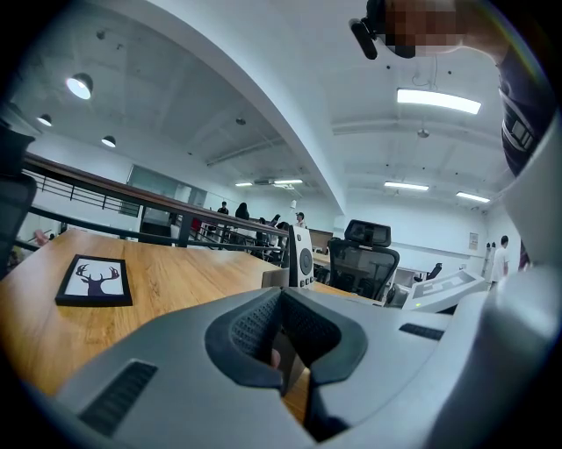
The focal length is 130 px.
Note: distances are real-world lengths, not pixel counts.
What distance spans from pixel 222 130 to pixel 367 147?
4161 mm

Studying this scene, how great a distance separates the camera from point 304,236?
0.191 meters

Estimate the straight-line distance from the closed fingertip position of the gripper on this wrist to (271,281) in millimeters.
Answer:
64

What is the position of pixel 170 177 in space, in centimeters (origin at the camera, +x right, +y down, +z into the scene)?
(-437.8, -185.1, 421.6)

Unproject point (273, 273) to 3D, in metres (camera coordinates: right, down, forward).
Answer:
(-0.010, 0.065, 0.169)

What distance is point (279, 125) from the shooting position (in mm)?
1444

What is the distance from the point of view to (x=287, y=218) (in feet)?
18.870

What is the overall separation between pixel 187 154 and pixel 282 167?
403.4 centimetres

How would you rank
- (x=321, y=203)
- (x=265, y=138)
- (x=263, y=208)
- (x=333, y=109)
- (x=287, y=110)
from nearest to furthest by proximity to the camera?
(x=287, y=110)
(x=333, y=109)
(x=265, y=138)
(x=321, y=203)
(x=263, y=208)

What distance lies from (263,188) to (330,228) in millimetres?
3660

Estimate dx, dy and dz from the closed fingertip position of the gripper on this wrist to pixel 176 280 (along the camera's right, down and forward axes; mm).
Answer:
(-312, 111, 202)

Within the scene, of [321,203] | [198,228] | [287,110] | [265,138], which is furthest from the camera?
[321,203]

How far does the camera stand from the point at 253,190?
6553 millimetres

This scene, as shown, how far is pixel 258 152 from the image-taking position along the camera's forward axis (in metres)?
4.058

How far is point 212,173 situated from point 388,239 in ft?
22.011

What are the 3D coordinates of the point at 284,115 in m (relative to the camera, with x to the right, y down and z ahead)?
(0.042, -1.289, 1.312)

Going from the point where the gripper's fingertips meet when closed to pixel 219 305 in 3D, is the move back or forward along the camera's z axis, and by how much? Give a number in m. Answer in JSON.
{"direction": "back", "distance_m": 0.035}

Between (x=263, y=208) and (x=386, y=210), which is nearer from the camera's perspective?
(x=386, y=210)

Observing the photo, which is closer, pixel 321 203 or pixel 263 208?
pixel 321 203

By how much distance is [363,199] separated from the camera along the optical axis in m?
4.759

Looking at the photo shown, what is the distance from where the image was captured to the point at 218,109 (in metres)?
2.458

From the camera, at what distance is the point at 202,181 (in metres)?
5.295

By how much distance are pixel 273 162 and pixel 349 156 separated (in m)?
2.564

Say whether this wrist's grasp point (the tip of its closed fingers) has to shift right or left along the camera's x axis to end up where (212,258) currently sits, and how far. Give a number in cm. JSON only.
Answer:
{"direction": "left", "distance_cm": 36.4}

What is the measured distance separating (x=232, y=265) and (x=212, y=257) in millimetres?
122

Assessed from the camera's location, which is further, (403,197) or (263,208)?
(263,208)

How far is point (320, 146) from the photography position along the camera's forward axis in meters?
2.310
